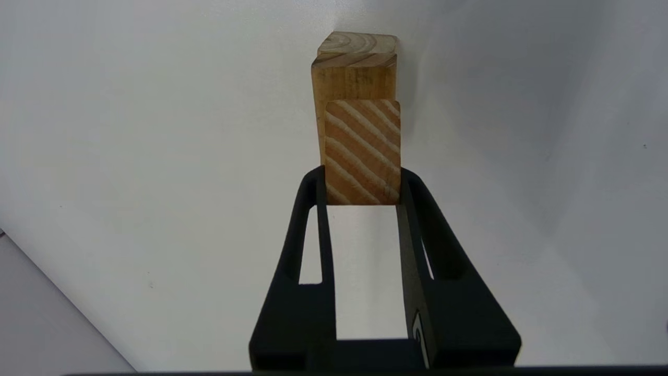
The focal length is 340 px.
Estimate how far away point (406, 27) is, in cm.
13.9
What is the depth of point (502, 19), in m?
0.13
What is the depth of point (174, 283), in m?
0.33
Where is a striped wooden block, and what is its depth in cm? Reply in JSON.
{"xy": [362, 121], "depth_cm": 9.6}
